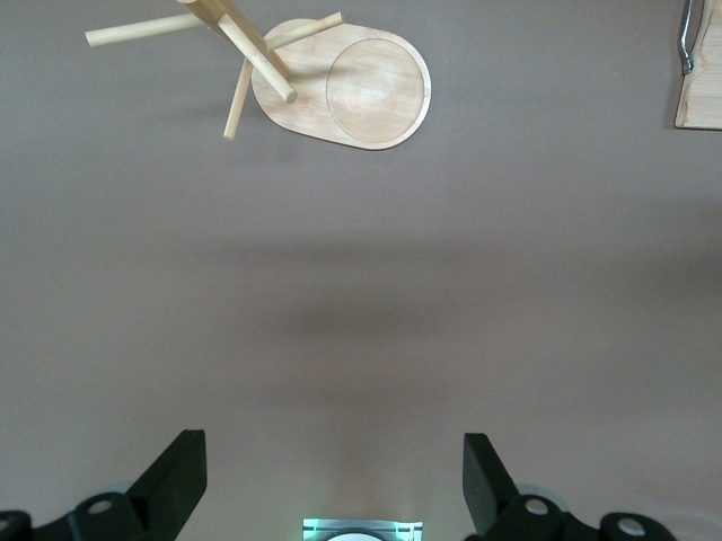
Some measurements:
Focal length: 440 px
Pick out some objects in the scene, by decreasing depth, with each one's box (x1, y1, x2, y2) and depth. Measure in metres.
1. wooden tray: [252, 24, 431, 150]; 0.531 m
2. wooden mug rack: [86, 0, 431, 150]; 0.529 m

